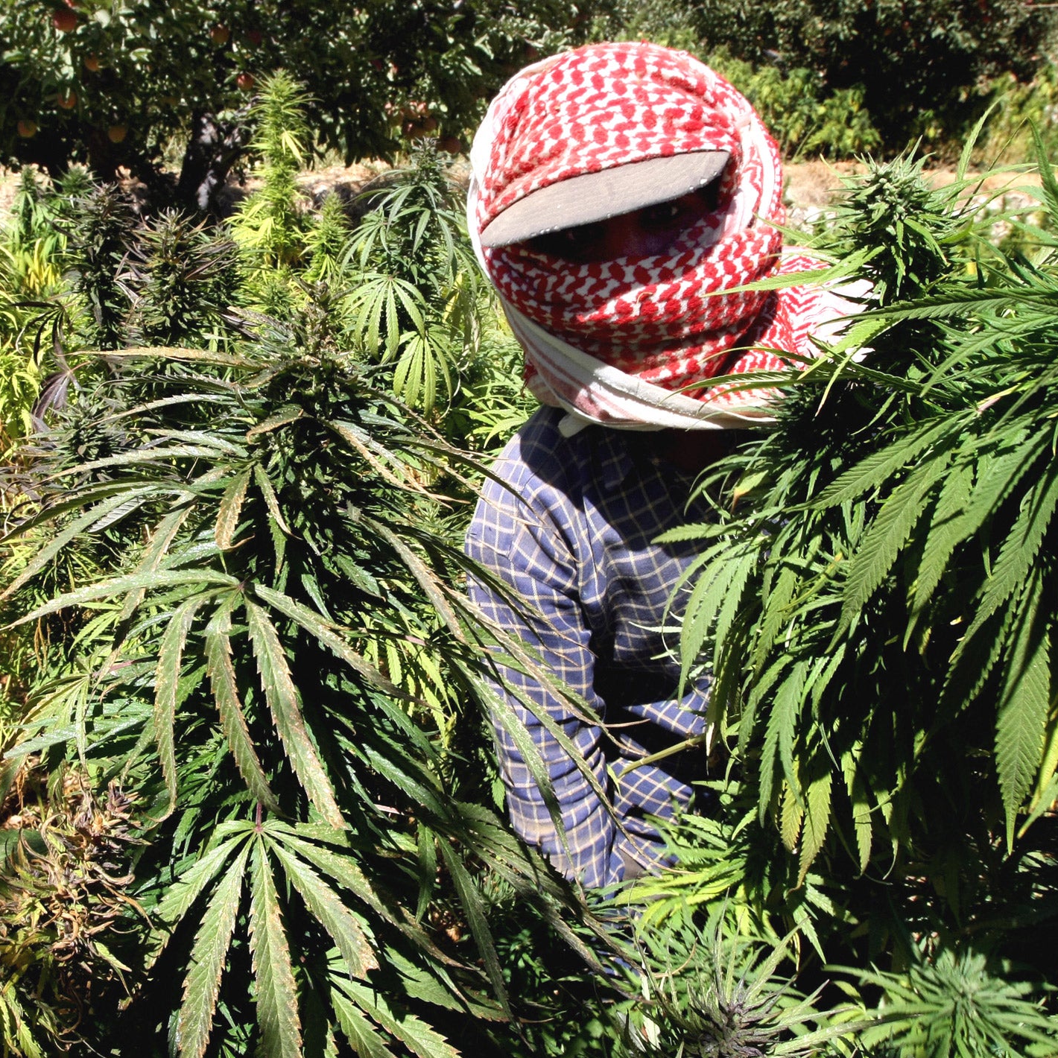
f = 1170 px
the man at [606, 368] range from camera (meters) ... 0.925
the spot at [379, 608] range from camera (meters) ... 0.674
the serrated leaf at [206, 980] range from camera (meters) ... 0.578
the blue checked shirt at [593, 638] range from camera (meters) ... 1.079
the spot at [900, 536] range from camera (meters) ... 0.598
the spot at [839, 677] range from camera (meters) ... 0.689
